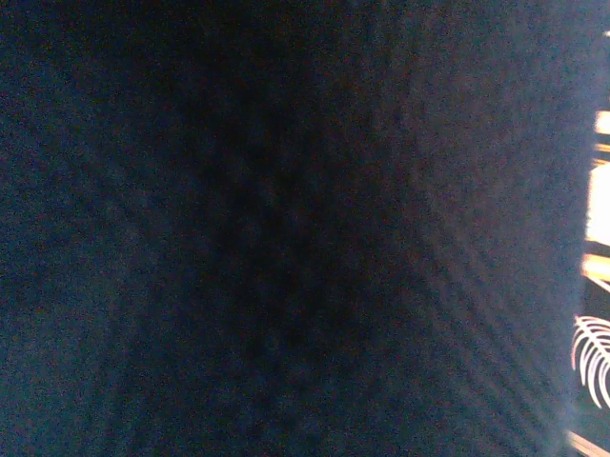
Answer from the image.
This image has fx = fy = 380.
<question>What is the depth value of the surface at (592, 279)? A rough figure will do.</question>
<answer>672 millimeters.</answer>
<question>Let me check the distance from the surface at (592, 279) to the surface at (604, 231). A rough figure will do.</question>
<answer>95 millimeters.</answer>
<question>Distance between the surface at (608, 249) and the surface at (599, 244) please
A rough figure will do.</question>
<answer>17 millimeters.</answer>
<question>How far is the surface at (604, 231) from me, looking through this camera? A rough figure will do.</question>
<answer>689 millimeters.</answer>
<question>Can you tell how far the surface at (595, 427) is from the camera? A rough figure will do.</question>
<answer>601 millimeters.</answer>
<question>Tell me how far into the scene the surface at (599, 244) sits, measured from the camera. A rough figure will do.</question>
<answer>687 millimeters.</answer>
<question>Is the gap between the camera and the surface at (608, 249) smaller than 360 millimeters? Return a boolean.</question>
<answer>False</answer>
